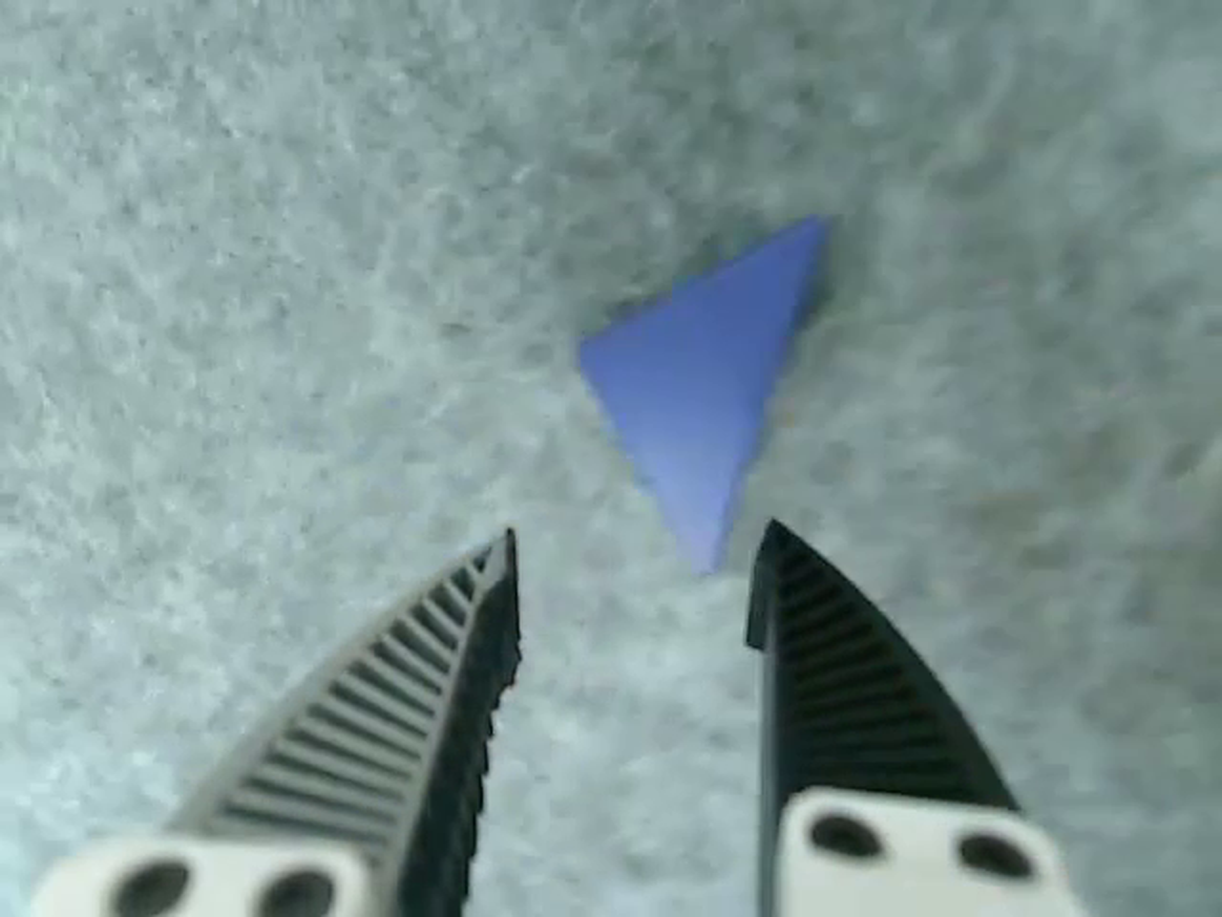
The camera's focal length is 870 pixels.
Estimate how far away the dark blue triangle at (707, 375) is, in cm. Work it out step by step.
Actual size ≈ 3.1 cm
Edge pixels: (593, 334), (769, 398)
Size in the image = √((769 − 593)² + (398 − 334)²) = 187 px
Distance = focal length × actual size / size in the image = 870 × 3.1 / 187 = 14.4 cm
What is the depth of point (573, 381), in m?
0.155
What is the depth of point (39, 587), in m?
0.179
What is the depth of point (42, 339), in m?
0.159
